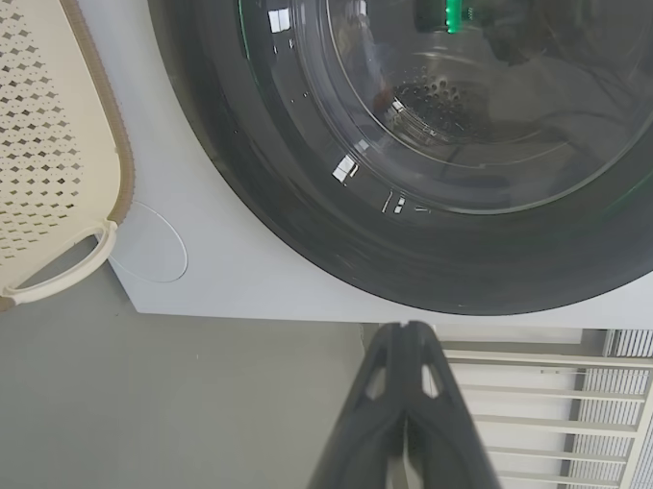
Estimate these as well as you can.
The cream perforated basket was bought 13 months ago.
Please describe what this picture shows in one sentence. A dark gripper points toward a white front-loading machine with a round glass door, with a cream perforated basket on the left and a white railing at the lower right.
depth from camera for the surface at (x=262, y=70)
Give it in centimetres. 36.2 cm
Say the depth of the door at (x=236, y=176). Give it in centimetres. 40.2 cm
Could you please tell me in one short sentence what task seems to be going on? A gripper seems to be working near a washing machine, perhaps to do laundry.
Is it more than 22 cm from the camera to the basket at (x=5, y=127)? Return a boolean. True
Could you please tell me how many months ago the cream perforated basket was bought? The basket was bought 13 months ago.
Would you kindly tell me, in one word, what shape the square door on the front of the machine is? Round
